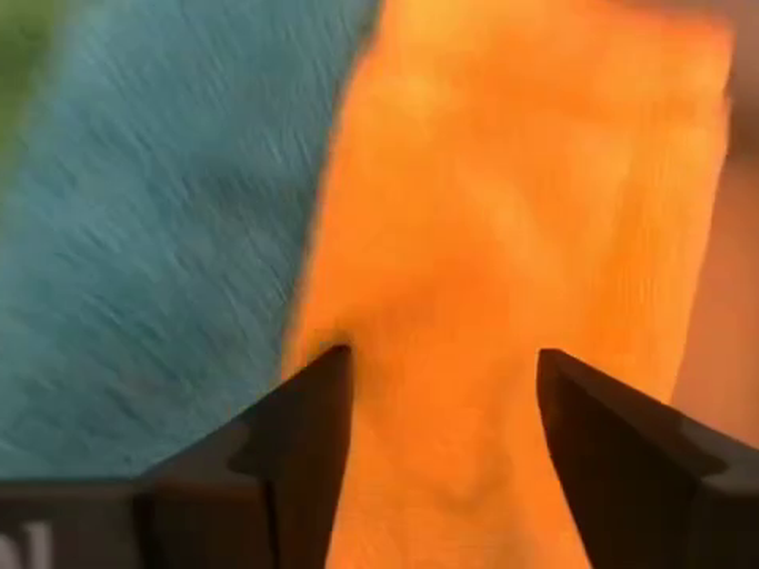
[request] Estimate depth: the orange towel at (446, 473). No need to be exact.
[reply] ~0.10 m
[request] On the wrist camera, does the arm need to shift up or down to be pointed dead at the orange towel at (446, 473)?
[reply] down
